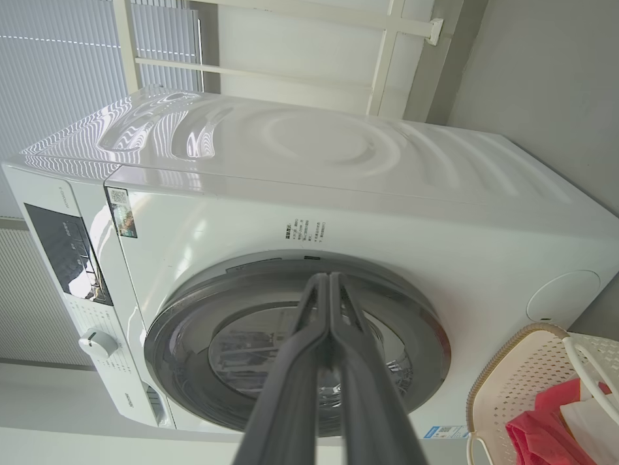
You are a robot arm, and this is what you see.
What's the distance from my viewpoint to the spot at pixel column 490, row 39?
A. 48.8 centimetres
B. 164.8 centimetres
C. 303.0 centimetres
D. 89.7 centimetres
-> D
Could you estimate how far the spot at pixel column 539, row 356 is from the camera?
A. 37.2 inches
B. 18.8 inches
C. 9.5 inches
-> B
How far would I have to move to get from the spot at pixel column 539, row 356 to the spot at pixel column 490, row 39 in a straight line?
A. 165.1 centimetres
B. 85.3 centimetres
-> B
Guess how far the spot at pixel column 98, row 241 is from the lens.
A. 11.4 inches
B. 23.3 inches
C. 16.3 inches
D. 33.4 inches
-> C
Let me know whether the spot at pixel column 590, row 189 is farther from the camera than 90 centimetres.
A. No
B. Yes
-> A
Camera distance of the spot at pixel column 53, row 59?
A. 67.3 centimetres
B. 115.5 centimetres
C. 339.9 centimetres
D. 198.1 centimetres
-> B
